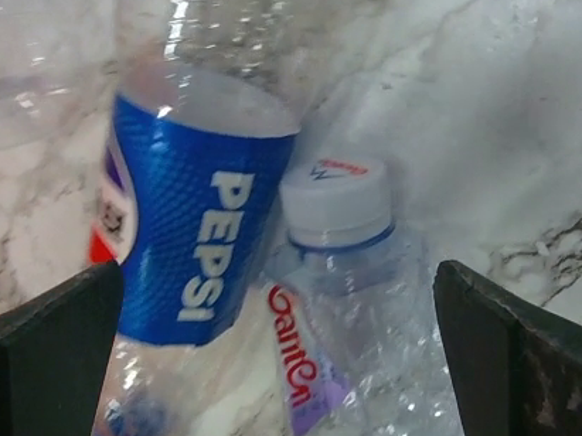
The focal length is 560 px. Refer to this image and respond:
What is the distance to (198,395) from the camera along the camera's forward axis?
9.63 inches

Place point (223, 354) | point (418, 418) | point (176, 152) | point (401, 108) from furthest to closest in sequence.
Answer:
point (223, 354)
point (418, 418)
point (401, 108)
point (176, 152)

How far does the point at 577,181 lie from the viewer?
163 mm

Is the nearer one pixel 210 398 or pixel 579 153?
pixel 579 153

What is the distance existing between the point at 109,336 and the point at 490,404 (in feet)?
0.302

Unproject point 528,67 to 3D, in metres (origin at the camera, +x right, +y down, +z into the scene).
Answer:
(0.070, -0.044, 0.160)

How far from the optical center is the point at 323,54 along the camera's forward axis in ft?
0.604

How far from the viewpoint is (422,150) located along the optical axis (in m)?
0.179

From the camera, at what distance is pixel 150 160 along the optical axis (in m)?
0.152

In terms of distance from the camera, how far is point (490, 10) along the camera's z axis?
16.1cm

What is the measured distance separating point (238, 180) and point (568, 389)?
0.104 meters

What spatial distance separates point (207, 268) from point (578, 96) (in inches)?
4.71

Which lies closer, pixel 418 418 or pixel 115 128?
pixel 115 128

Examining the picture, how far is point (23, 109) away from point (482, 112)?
0.636 ft

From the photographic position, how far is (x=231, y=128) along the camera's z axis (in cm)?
15.4

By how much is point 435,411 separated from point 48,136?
0.640 feet

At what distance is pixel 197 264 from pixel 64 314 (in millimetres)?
55

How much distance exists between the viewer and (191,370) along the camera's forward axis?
243 millimetres

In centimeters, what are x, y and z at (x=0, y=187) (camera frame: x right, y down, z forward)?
(-13.8, -1.5, 26.3)

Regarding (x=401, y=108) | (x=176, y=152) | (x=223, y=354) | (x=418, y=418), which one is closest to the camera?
(x=176, y=152)

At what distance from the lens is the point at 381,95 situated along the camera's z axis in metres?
0.180

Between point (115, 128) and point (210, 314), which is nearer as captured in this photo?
point (115, 128)

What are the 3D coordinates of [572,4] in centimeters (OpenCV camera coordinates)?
(7.9, -6.0, 15.2)
